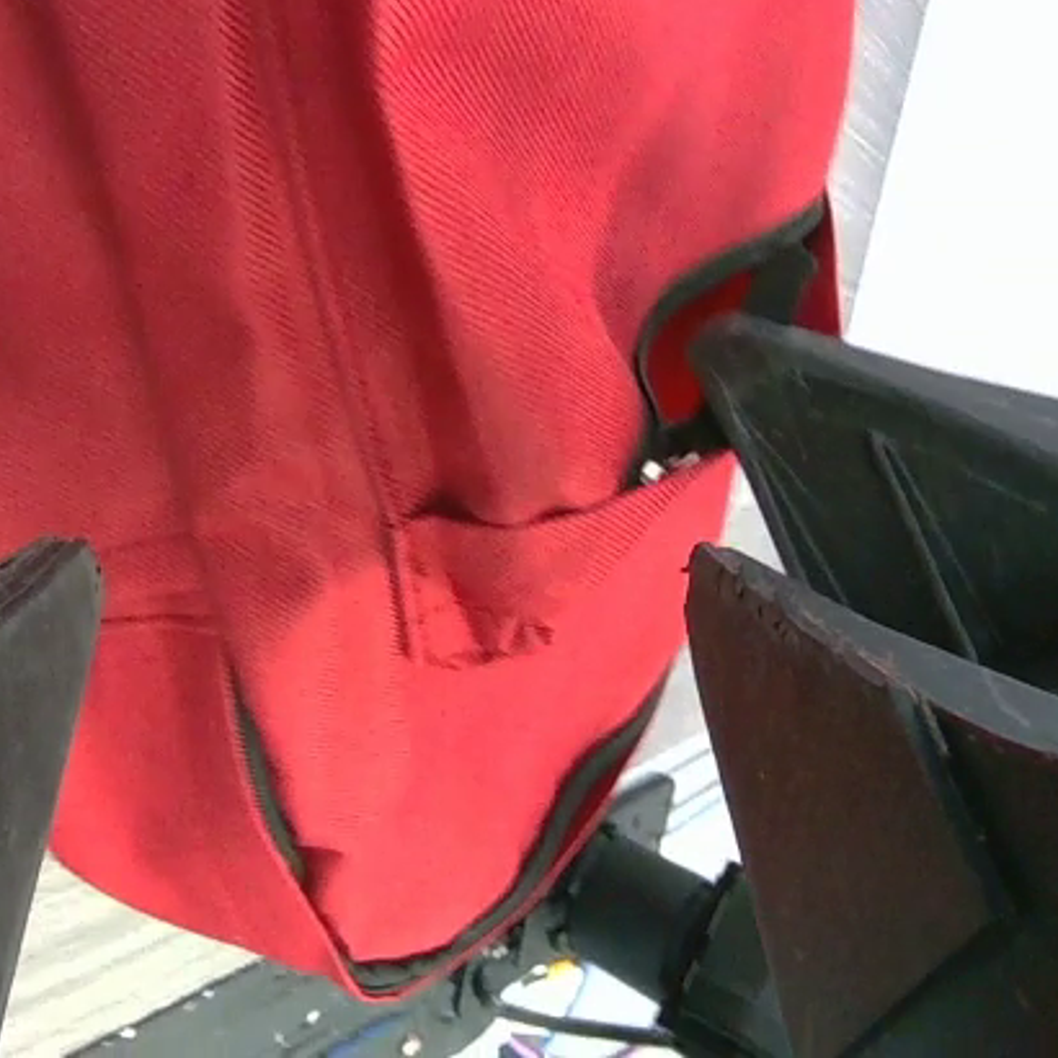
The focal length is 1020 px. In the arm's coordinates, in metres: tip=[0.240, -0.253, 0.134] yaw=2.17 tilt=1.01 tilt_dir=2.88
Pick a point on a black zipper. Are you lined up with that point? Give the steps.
Black zipper: pixel (378, 979)
Where the gripper would land if lowered vertically: (225, 512)
Offset right in the picture: about 0.056 m
Offset up in the picture: about -0.152 m
Picture right, in the arm's axes = (cos(yaw), sin(yaw)) = (cos(2.17), sin(2.17)) = (-0.564, 0.826)
Picture up, in the arm's axes = (-sin(yaw), cos(yaw)) = (-0.826, -0.564)
Move = offset right * picture right + offset up * picture up = 0.056 * (-0.564, 0.826) + (-0.152) * (-0.826, -0.564) = (0.094, 0.132) m
Target = tip + move = (0.240, -0.253) + (0.094, 0.132) = (0.334, -0.121) m
Distance to move = sqrt(0.094^2 + 0.132^2) = 0.162 m
Lined up (within 0.02 m)? 0.162 >= 0.02, so no
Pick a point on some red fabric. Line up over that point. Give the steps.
Red fabric: pixel (199, 194)
Where the gripper would land if lowered vertically: (225, 512)
Offset right in the picture: about -0.008 m
Offset up in the picture: about 0.053 m
Picture right, in the arm's axes = (cos(yaw), sin(yaw)) = (cos(2.17), sin(2.17)) = (-0.564, 0.826)
Picture up, in the arm's axes = (-sin(yaw), cos(yaw)) = (-0.826, -0.564)
Move = offset right * picture right + offset up * picture up = -0.008 * (-0.564, 0.826) + 0.053 * (-0.826, -0.564) = (-0.039, -0.036) m
Target = tip + move = (0.240, -0.253) + (-0.039, -0.036) = (0.201, -0.289) m
Distance to move = sqrt((-0.039)^2 + (-0.036)^2) = 0.053 m
Lined up before the move (within 0.02 m)? 0.053 >= 0.02, so no
